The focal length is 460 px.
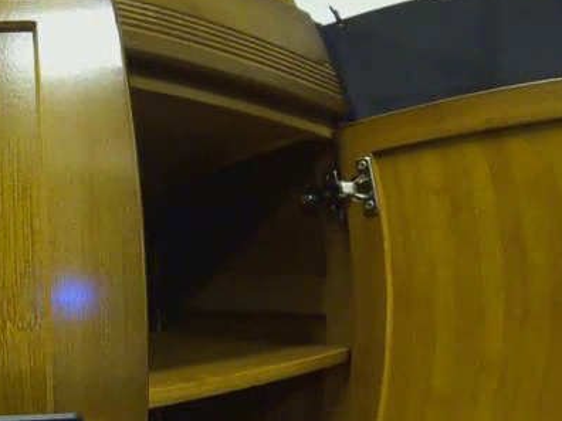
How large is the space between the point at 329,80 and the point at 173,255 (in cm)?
31.2

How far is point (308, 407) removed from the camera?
400 millimetres

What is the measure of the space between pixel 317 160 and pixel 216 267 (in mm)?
182

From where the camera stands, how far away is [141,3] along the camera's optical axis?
26.5cm

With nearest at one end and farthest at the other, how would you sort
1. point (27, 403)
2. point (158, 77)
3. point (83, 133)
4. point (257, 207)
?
1. point (27, 403)
2. point (83, 133)
3. point (158, 77)
4. point (257, 207)

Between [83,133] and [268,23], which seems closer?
[83,133]

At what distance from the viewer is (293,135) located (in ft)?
1.275

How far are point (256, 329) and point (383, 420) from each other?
0.171 meters

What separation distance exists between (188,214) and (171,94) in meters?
0.279

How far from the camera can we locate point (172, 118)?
32.0 cm

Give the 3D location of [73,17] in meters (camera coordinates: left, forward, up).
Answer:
(0.068, 0.152, 0.089)

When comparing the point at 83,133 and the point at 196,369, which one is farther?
the point at 196,369

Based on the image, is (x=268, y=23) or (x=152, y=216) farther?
(x=152, y=216)

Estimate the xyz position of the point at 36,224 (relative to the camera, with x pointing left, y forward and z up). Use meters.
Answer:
(0.076, 0.127, -0.004)

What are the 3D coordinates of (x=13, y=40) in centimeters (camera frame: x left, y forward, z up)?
(8.8, 14.0, 7.8)

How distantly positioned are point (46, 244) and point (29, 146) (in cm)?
3.9

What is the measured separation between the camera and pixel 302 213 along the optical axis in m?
0.421

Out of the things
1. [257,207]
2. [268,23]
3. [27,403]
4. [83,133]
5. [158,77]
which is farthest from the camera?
[257,207]

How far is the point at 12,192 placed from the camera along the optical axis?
12.6 cm

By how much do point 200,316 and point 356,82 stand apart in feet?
1.101

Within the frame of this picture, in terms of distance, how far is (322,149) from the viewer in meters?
0.409

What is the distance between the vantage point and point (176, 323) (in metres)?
0.535

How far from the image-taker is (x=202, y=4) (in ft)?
1.018
